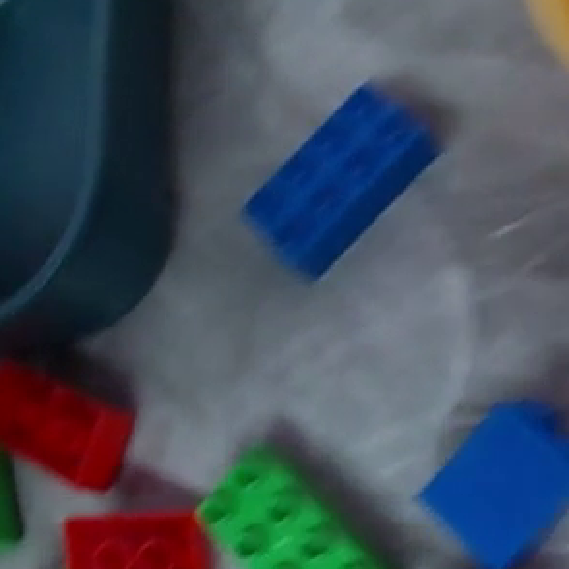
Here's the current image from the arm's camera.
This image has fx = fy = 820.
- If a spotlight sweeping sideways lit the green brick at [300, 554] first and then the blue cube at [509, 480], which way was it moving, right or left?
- right
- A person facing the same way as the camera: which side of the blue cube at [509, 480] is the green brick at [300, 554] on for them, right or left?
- left
